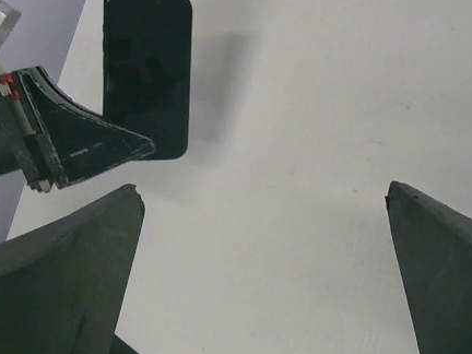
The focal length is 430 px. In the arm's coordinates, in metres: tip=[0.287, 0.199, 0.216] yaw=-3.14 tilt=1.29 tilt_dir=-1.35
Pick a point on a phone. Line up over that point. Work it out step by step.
Phone: at (148, 23)
Going straight down, the gripper lands at: (434, 243)
Gap right in the picture ≈ -0.186 m
Gap up in the picture ≈ 0.189 m
Picture right, in the arm's axes = (cos(yaw), sin(yaw)) = (cos(-3.14), sin(-3.14)) = (-1.000, -0.002)
Picture up, in the arm's axes = (-sin(yaw), cos(yaw)) = (0.002, -1.000)
Move = gap right · picture right + gap up · picture up = -0.186 · (-1.000, -0.002) + 0.189 · (0.002, -1.000) = (0.186, -0.189) m
Target = tip + move = (0.287, 0.199) + (0.186, -0.189) = (0.473, 0.010) m
Distance to move = √(0.186² + (-0.189)²) = 0.265 m
Already lined up (within 0.02 m)? 0.265 ≥ 0.02, so no
